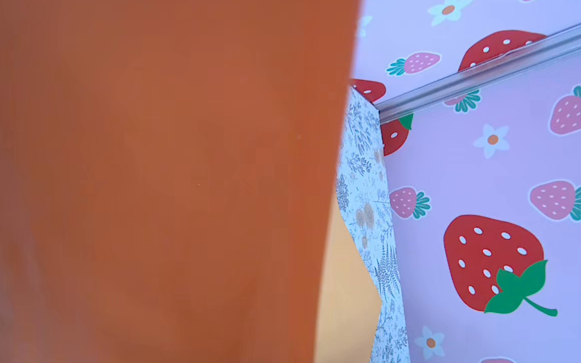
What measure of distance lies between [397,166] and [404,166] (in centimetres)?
1.7

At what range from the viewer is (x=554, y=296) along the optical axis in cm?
54.8

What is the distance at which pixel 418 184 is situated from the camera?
0.73m

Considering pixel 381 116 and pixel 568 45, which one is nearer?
pixel 568 45

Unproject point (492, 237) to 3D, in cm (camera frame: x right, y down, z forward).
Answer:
(39.2, 10.3, 62.4)

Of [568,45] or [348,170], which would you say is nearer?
[348,170]

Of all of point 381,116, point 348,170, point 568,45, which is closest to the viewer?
point 348,170

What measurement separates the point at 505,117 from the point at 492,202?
0.16 meters

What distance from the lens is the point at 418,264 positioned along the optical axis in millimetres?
701

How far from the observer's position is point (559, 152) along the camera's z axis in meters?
0.59

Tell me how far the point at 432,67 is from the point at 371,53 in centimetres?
14.7

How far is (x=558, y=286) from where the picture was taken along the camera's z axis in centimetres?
54.7

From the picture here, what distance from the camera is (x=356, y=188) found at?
1.885 feet

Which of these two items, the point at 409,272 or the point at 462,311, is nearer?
the point at 462,311

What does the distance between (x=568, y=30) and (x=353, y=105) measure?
388mm

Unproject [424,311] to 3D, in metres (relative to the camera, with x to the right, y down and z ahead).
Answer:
(0.285, 0.260, 0.676)

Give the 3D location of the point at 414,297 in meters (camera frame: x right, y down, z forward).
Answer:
(0.269, 0.238, 0.694)

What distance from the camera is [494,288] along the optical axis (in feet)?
1.99

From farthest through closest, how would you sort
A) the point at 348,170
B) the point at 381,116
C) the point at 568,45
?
the point at 381,116 → the point at 568,45 → the point at 348,170

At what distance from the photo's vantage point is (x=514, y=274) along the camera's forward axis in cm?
59.0

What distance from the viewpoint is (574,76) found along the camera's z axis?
596mm

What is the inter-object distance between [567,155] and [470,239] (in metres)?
0.21

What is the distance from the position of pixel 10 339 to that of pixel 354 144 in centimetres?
51.8
